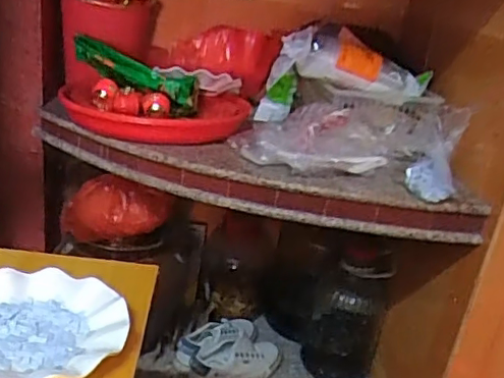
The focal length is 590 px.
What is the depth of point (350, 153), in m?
0.901
